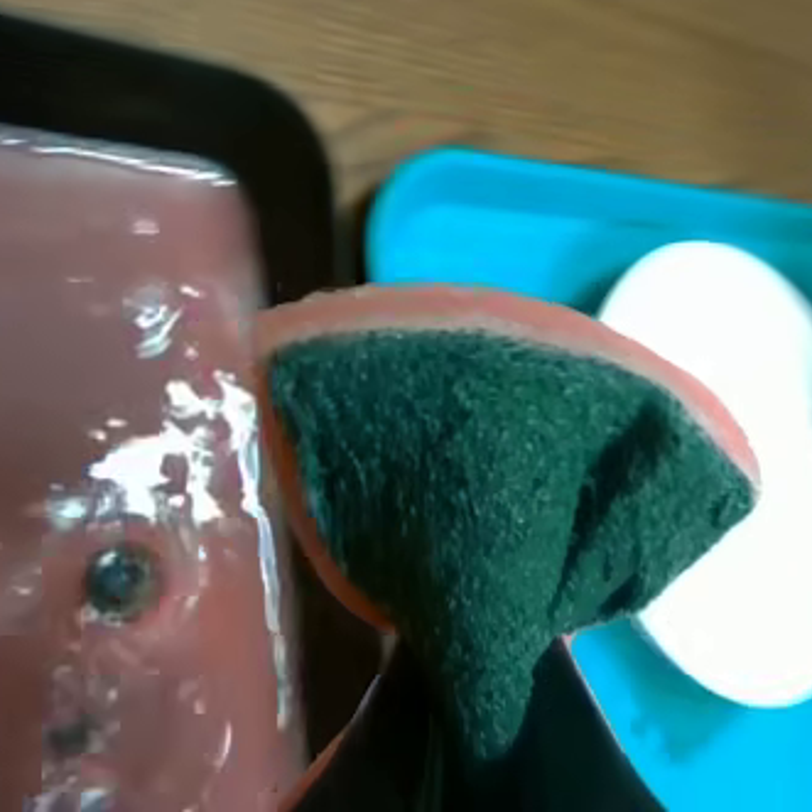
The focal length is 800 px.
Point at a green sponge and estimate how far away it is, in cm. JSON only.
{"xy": [518, 482], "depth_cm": 7.7}
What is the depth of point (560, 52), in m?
0.356
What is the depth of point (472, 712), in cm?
7.4
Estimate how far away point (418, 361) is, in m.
0.078
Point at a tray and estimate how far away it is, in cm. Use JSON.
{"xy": [531, 226], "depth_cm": 31.4}
